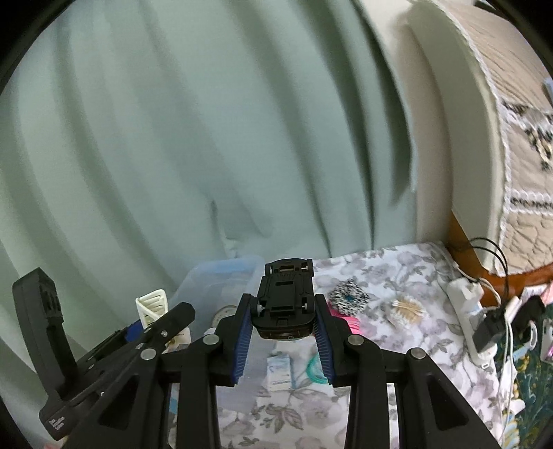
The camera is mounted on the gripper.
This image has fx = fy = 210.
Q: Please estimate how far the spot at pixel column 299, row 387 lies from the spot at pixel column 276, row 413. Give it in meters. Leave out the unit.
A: 0.068
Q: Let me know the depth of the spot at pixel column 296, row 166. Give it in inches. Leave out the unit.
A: 17.6
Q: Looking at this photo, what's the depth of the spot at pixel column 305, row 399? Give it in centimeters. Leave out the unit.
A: 29.9
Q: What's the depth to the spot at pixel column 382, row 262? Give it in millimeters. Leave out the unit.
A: 490
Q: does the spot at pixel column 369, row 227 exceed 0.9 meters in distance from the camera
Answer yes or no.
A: no
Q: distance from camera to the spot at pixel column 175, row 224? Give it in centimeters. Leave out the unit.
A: 49.8
